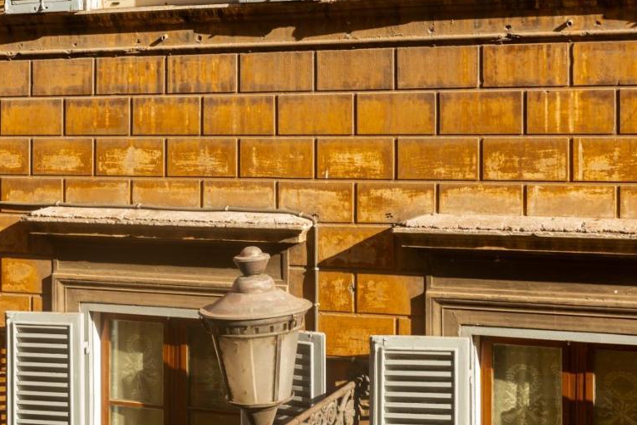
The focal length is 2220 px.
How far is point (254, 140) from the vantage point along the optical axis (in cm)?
1272

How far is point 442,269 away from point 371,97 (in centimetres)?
109

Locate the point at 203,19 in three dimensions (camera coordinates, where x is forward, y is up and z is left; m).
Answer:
(12.95, 1.13, 0.67)

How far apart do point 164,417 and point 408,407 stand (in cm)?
238

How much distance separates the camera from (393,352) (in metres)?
11.5

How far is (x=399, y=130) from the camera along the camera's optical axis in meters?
12.2

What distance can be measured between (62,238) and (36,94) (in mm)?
969

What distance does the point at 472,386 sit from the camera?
38.7ft

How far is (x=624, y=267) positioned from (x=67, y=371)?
3565 mm

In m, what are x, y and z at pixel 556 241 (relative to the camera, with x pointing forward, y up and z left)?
(11.13, -0.14, -1.19)

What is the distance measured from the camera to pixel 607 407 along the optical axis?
11677mm

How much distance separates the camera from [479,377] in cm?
1195

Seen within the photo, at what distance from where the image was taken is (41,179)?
13.6m

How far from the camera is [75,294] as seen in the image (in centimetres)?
1335

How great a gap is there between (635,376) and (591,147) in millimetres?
1218

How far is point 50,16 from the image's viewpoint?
533 inches

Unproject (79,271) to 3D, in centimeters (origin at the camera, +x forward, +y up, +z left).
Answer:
(1327, -36, 143)

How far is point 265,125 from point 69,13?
5.14 feet
